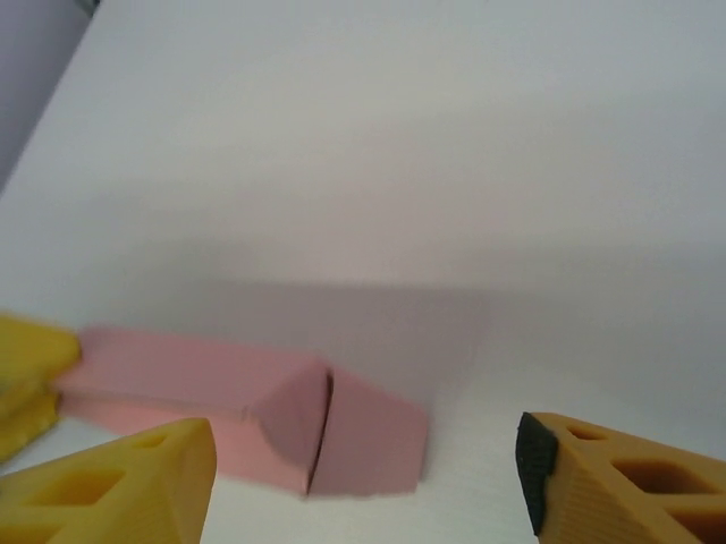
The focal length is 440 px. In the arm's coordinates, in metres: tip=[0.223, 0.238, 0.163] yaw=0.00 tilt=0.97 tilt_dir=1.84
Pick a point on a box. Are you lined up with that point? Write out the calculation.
Box: at (227, 391)
Where the gripper would land if lowered vertically: (482, 469)
Gap right in the image ~ -0.059 m
Gap up in the image ~ 0.019 m
Image right, in the arm's axes = (cos(yaw), sin(yaw)) = (cos(0.00), sin(0.00)) = (1.000, 0.000)
Image up, in the arm's axes = (-sin(yaw), cos(yaw)) = (0.000, 1.000)
Move = gap right * image right + gap up * image up = -0.059 * (1.000, 0.000) + 0.019 * (0.000, 1.000) = (-0.059, 0.019) m
Target = tip + move = (0.223, 0.238) + (-0.059, 0.019) = (0.164, 0.257) m
Length of the move = sqrt((-0.059)**2 + 0.019**2) = 0.062 m
Lined up (within 0.02 m)? 0.062 >= 0.02, so no
